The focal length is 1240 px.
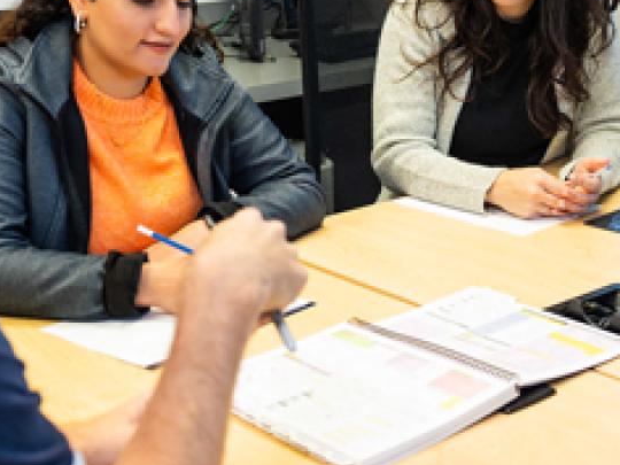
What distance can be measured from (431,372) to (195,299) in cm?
48

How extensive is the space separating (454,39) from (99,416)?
1373 millimetres

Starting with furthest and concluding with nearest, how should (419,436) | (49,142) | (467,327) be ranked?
(49,142) > (467,327) > (419,436)

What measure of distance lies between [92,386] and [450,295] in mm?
522

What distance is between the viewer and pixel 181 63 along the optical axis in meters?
2.10

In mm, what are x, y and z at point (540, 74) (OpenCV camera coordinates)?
(464, -319, 2456)

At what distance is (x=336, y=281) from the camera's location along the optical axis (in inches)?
73.5

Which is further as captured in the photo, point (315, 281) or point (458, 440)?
point (315, 281)

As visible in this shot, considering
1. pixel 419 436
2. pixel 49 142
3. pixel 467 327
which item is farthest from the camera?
pixel 49 142

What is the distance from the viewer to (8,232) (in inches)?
73.6

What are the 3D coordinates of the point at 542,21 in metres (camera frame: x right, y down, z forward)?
(0.47, -0.43, 2.47)

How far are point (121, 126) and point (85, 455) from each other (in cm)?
91

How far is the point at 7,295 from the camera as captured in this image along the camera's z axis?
5.82 feet

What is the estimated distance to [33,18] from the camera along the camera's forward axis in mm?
2015

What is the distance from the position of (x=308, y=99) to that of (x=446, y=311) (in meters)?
1.01

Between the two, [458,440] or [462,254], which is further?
[462,254]

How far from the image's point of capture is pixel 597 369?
1.52 metres

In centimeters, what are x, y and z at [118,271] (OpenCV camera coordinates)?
(-25, 5, 171)

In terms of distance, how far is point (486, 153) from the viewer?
2482mm

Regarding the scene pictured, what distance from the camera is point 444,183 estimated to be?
221 centimetres

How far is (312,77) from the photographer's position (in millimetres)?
2609

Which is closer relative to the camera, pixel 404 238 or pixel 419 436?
pixel 419 436

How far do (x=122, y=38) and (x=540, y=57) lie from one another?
0.91 m
